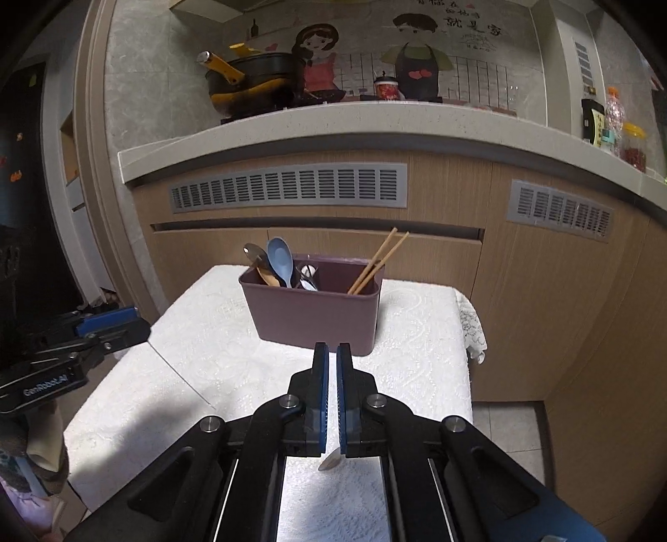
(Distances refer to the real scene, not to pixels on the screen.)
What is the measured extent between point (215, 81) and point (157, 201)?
385 mm

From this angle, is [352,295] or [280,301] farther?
[280,301]

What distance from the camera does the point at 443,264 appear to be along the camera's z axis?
1.527 ft

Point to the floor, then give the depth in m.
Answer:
(500, 421), 0.650 m

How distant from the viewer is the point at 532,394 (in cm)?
57.8

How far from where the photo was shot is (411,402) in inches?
10.81

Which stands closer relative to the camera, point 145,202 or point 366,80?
point 145,202

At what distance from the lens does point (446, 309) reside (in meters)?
0.413

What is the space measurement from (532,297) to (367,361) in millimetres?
404

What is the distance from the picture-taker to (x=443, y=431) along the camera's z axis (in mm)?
65

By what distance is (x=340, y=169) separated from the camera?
42.9 centimetres

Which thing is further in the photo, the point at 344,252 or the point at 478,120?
the point at 344,252

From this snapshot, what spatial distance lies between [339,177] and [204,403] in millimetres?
422

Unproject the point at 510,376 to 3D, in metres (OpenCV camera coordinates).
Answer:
(0.503, 0.263, 0.562)

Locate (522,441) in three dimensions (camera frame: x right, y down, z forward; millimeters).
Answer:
(646, 537, 558)

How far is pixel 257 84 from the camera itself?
512 millimetres

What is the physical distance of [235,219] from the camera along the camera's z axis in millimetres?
556

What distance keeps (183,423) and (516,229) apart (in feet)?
2.015
